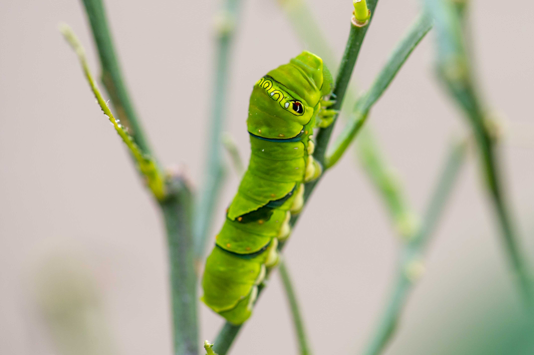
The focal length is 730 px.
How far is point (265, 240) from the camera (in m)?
0.122
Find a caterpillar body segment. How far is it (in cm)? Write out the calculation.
Location: (266, 183)
Endpoints: (226, 318), (309, 53)
Size in pixels = √((309 - 226)² + (318 - 53)²) = 278 px
True size ≈ 4.6 cm
Distance from the camera = focal length × true size / size in pixels = 730 × 4.6 / 278 = 12.1 cm
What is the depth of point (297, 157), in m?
0.118
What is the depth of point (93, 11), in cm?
9.9
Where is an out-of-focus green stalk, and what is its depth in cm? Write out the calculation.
Location: (378, 88)
Endpoints: (326, 167), (427, 15)
Size in pixels = √((427 - 326)² + (167 - 15)²) = 182 px
True size ≈ 2.5 cm
Distance from the camera = focal length × true size / size in pixels = 730 × 2.5 / 182 = 10.0 cm
